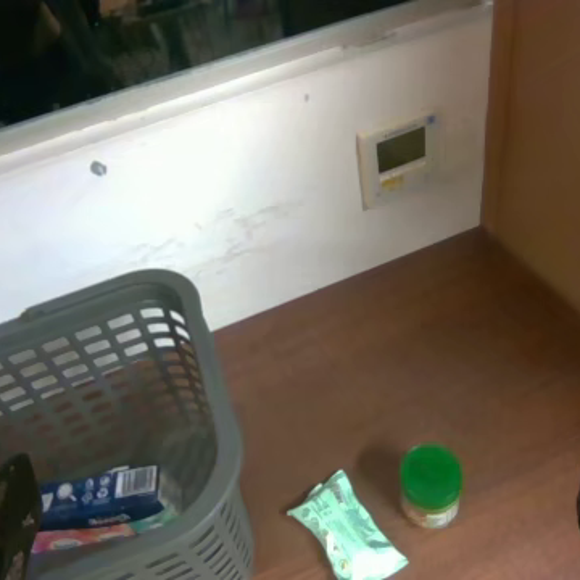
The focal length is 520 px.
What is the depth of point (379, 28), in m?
0.67
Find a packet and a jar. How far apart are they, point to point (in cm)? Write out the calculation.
Packet: at (347, 524), depth ≈ 58.7 cm
Jar: at (429, 485), depth ≈ 54.8 cm
Gap across the image ≈ 10.2 cm
Depth gap = 58.7 - 54.8 = 3.9 cm
Straight-line distance = sqrt(gap across the image^2 + depth gap^2) = sqrt(10.2^2 + 3.9^2) = 10.9 cm
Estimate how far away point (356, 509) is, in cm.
61.1
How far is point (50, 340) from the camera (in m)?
0.56
